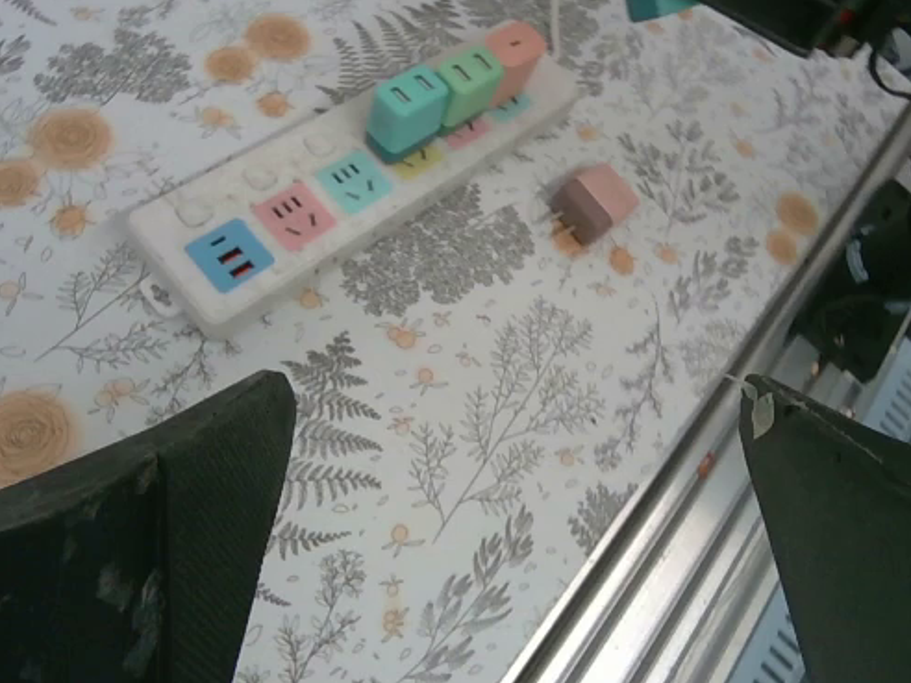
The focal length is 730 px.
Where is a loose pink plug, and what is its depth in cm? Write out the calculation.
Location: (589, 204)
Edges: (563, 225), (621, 176)
Apparent span = √((621 - 563)² + (225 - 176)²) = 76 px
True span ≈ 5.3 cm
Depth = focal length · true span / apparent span = 730 · 5.3 / 76 = 50.9 cm
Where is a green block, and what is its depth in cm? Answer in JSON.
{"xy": [473, 80], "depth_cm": 42.5}
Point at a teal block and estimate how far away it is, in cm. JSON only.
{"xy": [408, 110], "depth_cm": 40.1}
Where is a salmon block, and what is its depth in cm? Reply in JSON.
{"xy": [515, 45], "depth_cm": 45.2}
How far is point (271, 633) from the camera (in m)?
0.344
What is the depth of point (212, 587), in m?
0.111
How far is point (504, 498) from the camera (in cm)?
40.7
